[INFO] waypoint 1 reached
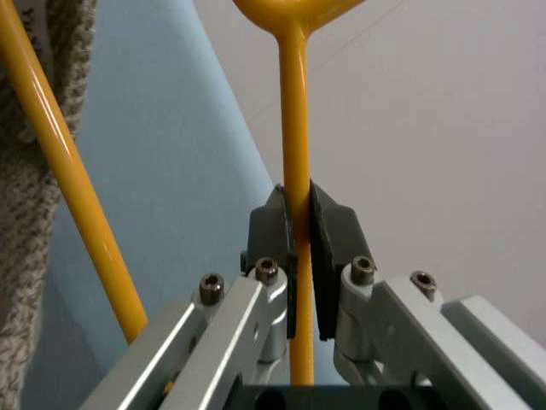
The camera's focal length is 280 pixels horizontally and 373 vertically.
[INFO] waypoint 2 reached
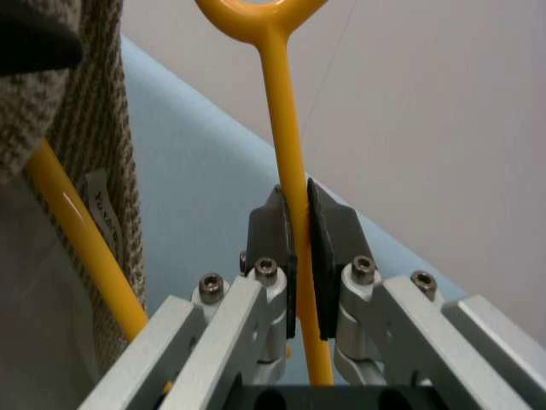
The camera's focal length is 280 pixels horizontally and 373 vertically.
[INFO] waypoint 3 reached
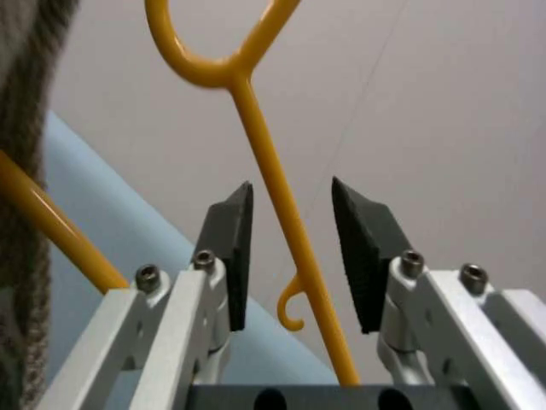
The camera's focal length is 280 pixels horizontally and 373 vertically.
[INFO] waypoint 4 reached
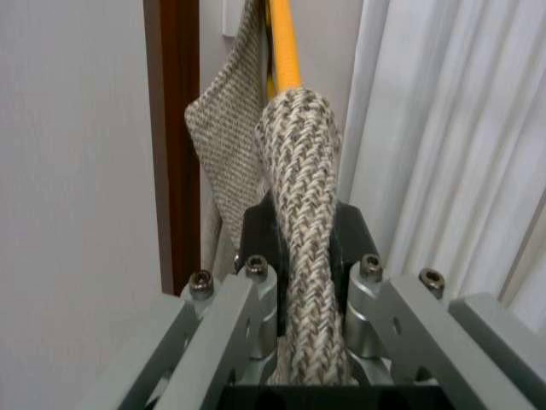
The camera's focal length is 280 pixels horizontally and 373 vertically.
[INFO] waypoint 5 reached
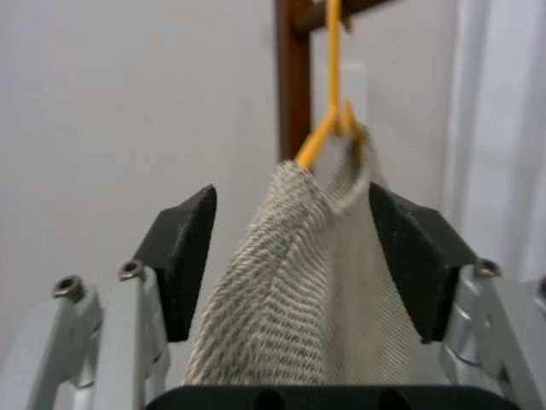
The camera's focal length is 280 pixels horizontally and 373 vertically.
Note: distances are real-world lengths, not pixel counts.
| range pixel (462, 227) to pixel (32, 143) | 77 cm. |
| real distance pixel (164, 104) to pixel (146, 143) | 5 cm. |
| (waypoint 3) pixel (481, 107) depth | 62 cm. |
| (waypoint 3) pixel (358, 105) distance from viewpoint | 66 cm. |
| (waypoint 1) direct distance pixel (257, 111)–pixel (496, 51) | 52 cm. |
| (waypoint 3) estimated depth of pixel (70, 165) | 62 cm. |
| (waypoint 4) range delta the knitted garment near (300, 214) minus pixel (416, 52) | -32 cm. |
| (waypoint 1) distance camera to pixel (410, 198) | 62 cm. |
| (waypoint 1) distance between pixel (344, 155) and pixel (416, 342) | 58 cm. |
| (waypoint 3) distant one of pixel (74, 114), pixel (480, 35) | Pixel (74, 114). |
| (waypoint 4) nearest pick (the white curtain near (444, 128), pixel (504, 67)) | Pixel (504, 67). |
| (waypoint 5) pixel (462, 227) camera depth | 56 cm. |
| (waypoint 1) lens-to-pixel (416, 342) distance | 6 cm. |
